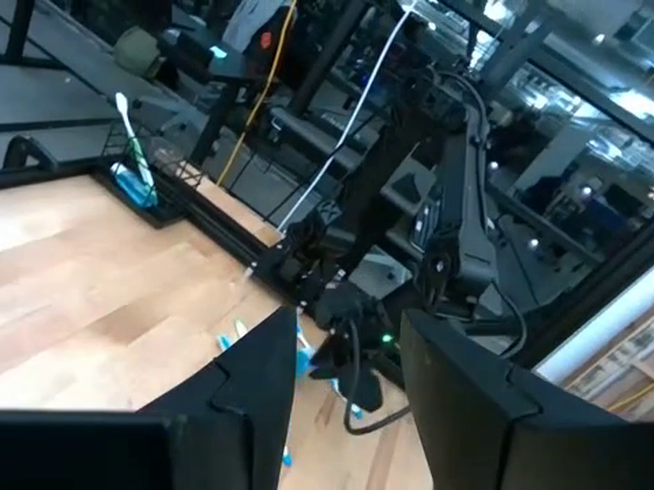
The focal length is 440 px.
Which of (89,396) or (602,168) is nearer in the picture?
(89,396)

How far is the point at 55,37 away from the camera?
10.497ft

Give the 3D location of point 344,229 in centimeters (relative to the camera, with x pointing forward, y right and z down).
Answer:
(70.4, 2.6, -2.5)

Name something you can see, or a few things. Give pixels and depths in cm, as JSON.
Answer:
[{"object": "station", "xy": [136, 180], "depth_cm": 72.1}]

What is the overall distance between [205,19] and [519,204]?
2689 mm

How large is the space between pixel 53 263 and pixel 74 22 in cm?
411.9

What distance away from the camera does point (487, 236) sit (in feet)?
1.70

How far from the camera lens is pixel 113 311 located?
0.53m

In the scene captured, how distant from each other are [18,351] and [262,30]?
2.94 metres

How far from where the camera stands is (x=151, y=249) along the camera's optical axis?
657 mm

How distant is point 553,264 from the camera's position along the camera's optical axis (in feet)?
11.29

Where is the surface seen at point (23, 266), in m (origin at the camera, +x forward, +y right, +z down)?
(0.500, -0.358, 0.025)

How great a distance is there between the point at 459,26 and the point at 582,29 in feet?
2.64

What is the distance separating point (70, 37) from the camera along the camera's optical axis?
335.0 centimetres

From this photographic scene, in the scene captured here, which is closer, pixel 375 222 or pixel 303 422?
pixel 303 422

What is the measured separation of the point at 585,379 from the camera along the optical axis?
3.24 metres

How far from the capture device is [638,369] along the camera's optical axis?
311.2cm

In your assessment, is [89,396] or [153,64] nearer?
[89,396]
